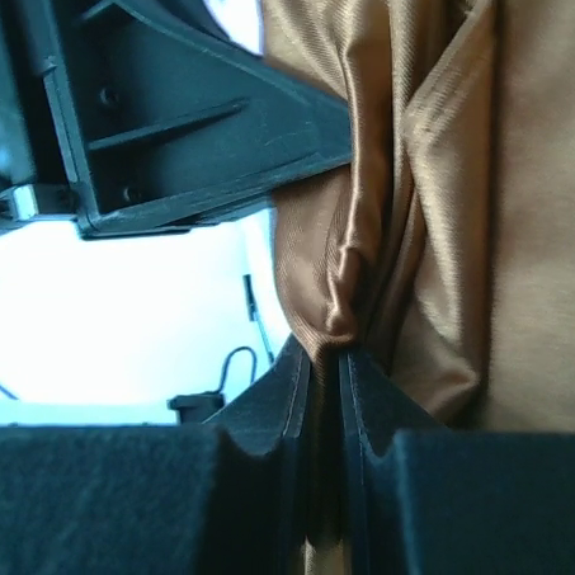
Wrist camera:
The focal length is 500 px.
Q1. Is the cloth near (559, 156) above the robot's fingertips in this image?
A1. yes

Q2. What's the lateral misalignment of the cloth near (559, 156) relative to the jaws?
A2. right by 4.1 centimeters

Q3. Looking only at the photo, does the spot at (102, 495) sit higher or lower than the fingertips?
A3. lower

